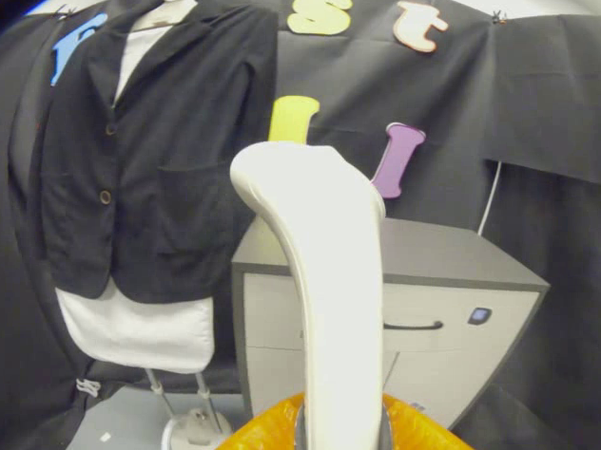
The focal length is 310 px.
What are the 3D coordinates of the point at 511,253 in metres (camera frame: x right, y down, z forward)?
(0.688, 0.080, 0.835)

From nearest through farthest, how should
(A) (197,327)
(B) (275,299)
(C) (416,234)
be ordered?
(B) (275,299) < (A) (197,327) < (C) (416,234)

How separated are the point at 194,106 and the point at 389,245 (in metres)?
0.44

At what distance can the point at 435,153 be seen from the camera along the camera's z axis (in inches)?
37.08

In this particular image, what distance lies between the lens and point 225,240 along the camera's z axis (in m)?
0.50

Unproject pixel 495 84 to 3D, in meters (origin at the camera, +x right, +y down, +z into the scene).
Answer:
(0.609, -0.591, 0.768)

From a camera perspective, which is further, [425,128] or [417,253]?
[425,128]

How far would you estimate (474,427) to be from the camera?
32.02 inches

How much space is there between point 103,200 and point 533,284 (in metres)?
0.75

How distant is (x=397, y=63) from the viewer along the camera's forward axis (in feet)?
2.74

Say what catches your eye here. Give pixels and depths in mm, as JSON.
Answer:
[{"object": "black jacket", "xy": [149, 156], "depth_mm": 428}, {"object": "white garment steamer", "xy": [330, 308], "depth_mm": 112}, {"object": "mannequin stand", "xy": [192, 426], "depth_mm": 817}, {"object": "grey cabinet", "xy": [454, 308], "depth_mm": 434}]

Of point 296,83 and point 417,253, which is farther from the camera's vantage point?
point 296,83

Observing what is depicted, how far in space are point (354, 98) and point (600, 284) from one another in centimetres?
95.0

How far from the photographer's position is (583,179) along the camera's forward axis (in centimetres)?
51.7

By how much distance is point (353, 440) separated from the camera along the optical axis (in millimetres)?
80

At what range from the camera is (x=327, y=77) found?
0.84 meters

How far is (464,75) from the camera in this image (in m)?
0.84

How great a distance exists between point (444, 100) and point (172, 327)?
42.49 inches
